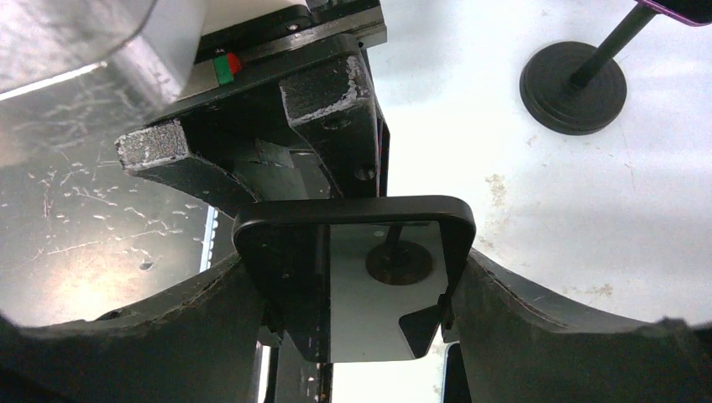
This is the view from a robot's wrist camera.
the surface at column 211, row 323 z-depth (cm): 8.9
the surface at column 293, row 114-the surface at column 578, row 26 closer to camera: surface at column 293, row 114
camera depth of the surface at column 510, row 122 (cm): 40.4
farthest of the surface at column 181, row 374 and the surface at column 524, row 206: surface at column 524, row 206
